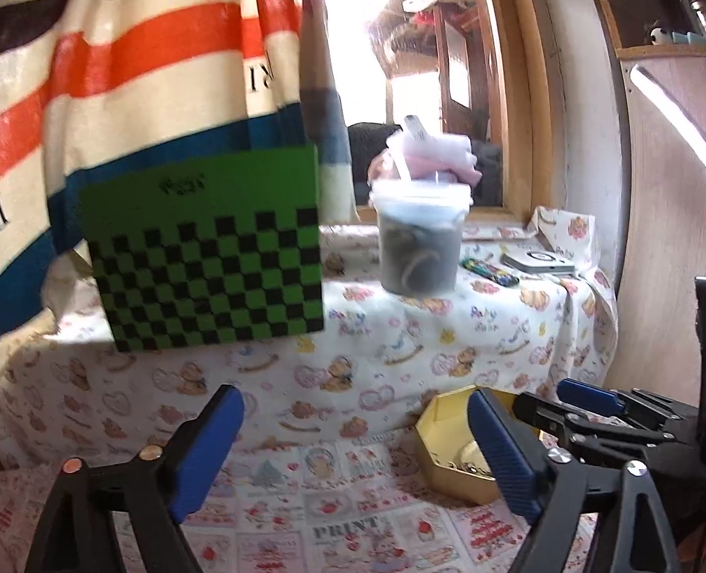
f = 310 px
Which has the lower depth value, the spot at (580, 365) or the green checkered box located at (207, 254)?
the green checkered box located at (207, 254)
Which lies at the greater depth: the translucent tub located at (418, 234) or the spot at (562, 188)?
the spot at (562, 188)
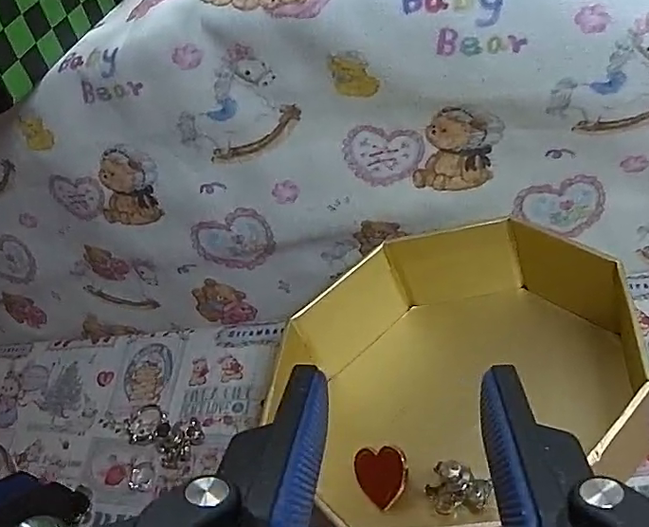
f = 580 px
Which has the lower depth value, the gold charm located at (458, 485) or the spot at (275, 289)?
the gold charm located at (458, 485)
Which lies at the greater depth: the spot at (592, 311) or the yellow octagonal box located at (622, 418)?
the spot at (592, 311)
